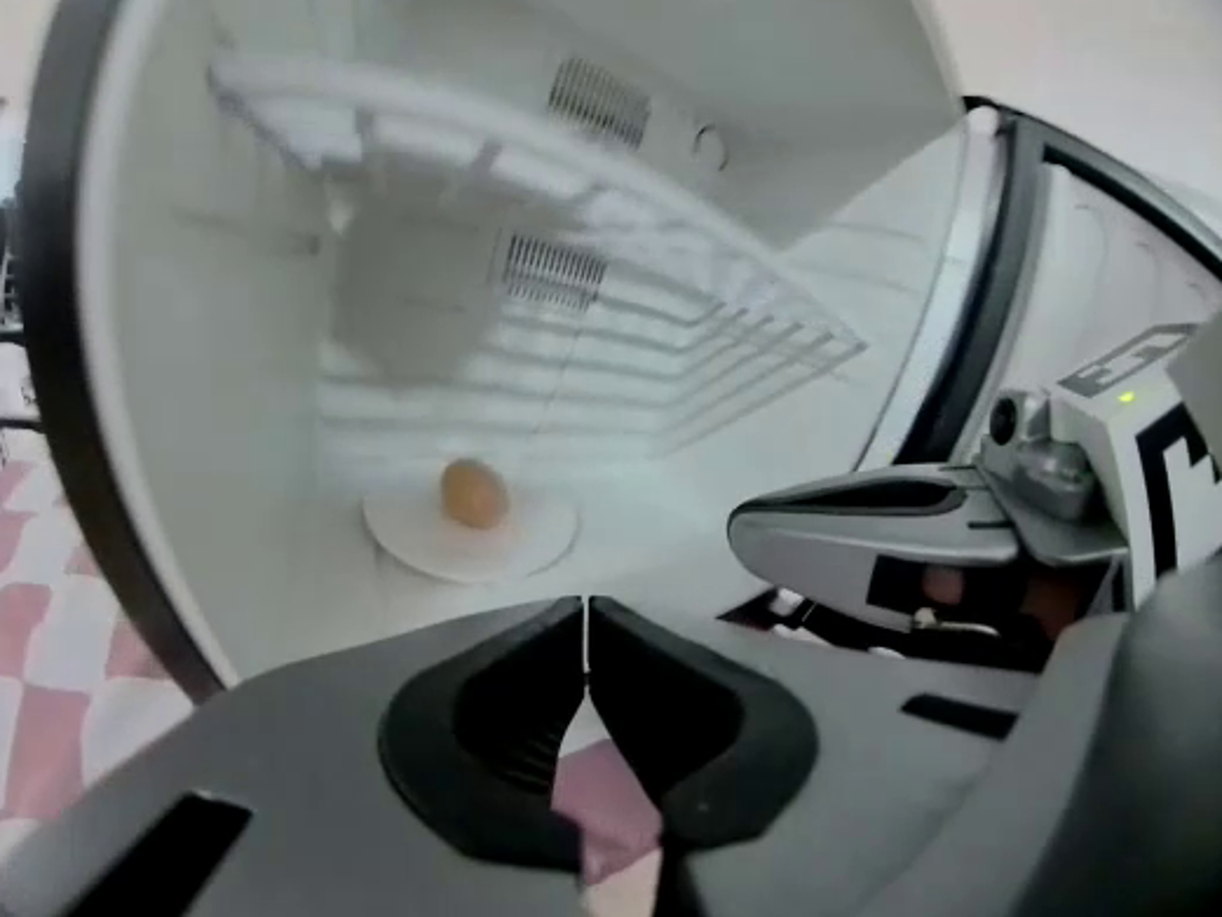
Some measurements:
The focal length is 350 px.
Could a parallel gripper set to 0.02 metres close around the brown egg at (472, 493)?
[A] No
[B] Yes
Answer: A
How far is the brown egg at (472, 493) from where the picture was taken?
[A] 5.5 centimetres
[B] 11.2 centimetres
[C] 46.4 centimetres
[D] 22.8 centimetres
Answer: D
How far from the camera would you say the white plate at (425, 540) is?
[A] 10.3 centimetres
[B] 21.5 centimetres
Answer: B
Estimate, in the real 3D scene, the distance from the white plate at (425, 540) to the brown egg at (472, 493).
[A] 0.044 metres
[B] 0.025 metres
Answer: A
